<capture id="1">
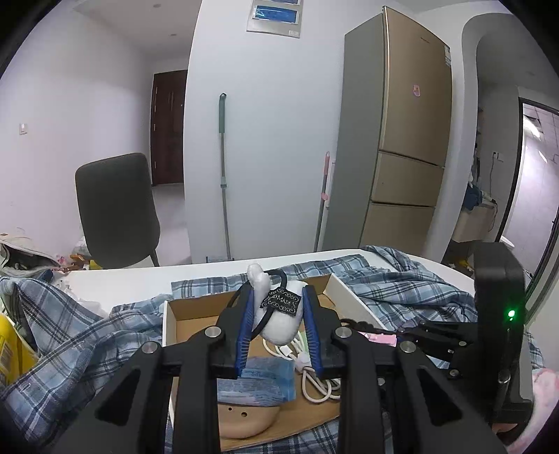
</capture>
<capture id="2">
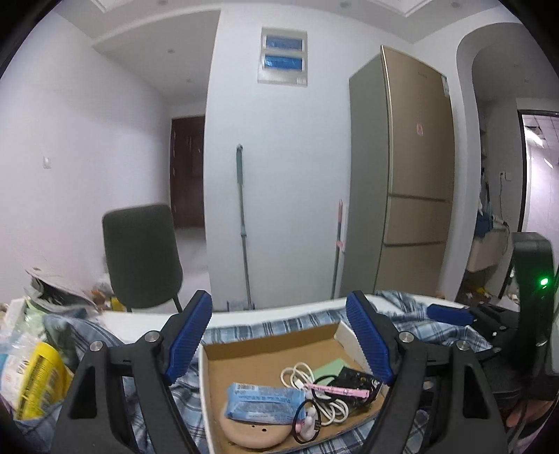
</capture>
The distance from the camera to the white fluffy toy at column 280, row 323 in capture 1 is 112 mm.
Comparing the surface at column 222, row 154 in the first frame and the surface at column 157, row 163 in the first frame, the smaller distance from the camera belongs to the surface at column 222, row 154 in the first frame.
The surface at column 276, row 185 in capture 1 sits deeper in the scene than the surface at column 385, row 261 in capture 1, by 885 mm.
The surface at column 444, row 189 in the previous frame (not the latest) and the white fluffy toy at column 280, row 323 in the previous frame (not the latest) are 1597 mm apart.
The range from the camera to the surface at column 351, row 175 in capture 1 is 1122 mm.
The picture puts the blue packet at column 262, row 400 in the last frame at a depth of 172 mm.
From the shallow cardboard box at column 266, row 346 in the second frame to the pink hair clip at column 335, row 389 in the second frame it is 141 mm.
